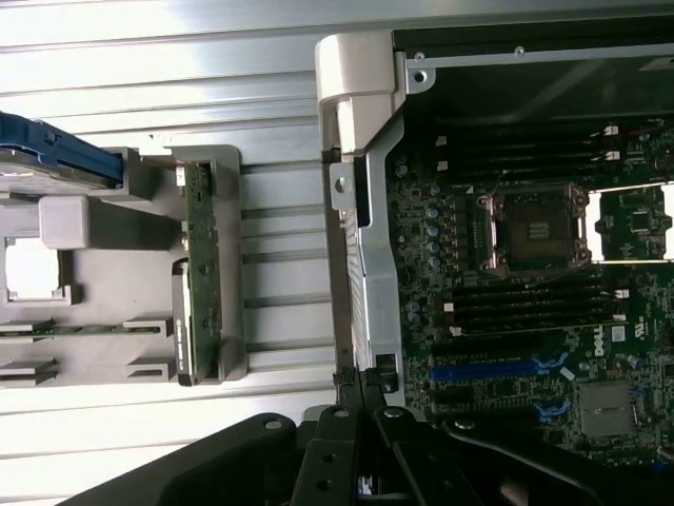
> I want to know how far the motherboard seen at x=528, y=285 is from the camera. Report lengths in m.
0.353 m
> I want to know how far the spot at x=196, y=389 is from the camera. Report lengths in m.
0.372 m
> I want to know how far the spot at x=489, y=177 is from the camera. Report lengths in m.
0.351 m
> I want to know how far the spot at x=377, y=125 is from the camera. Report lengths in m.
0.204 m
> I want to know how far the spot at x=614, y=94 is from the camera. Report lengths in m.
0.295 m
